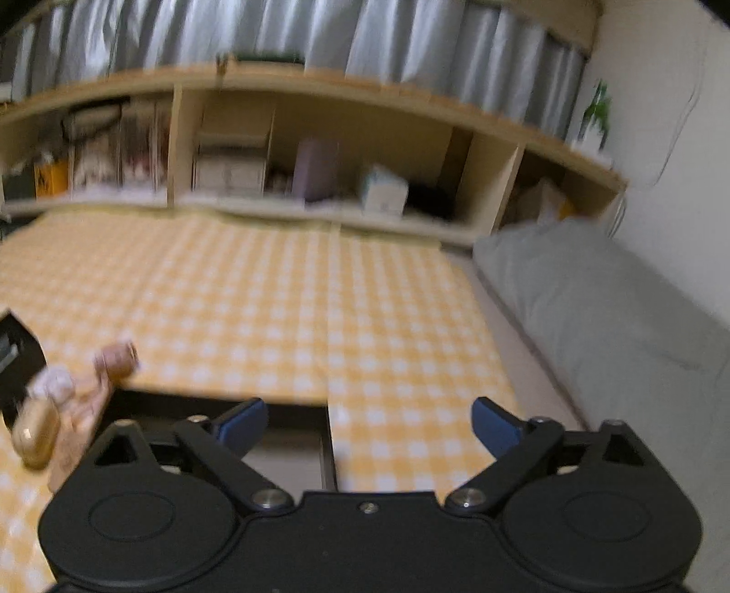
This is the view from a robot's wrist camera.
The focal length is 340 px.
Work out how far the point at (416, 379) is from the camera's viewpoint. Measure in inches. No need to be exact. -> 16 in
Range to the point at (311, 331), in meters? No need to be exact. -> 0.44 m
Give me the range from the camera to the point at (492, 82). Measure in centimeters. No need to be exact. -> 77 cm
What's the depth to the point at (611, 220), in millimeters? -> 739 mm
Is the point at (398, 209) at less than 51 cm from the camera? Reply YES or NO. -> NO
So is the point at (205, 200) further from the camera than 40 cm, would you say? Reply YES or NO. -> YES
